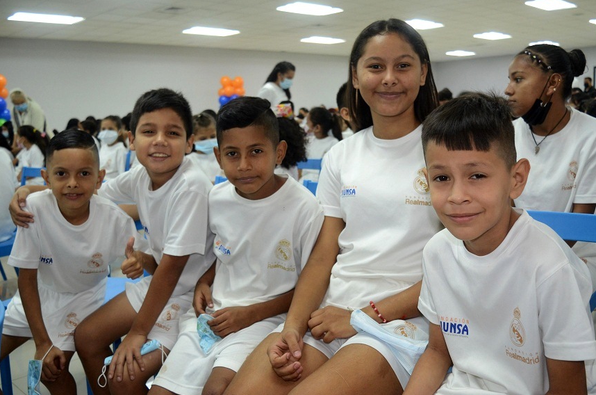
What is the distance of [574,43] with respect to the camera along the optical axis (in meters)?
13.7

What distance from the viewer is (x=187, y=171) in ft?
5.57

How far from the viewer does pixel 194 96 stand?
12.9m

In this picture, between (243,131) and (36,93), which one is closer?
(243,131)

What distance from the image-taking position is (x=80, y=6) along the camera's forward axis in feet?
25.3

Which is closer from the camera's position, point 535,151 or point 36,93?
point 535,151

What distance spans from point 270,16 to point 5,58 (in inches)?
211

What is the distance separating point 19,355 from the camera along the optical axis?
253cm

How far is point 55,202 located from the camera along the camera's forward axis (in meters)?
1.78

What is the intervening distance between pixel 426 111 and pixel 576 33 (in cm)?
1252

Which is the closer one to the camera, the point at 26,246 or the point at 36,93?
the point at 26,246

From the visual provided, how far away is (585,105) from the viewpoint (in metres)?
4.41

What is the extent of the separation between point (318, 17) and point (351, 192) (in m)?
8.75

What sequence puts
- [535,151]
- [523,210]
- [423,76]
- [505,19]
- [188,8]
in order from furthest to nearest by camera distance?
[505,19], [188,8], [535,151], [423,76], [523,210]

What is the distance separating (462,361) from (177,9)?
832 centimetres

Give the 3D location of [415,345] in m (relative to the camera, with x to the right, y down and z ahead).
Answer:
(0.28, 0.35, 1.19)

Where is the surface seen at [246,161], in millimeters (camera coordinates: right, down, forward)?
(-152, -105, 1493)

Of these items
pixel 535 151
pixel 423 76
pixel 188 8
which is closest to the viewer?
pixel 423 76

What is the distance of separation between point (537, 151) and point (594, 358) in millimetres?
1197

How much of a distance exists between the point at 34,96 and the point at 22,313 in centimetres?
1014

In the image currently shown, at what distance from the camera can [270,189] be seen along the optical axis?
1.58 metres

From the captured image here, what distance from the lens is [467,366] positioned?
105 cm

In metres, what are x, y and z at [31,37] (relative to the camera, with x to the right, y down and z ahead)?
(-5.34, -3.21, 10.25)
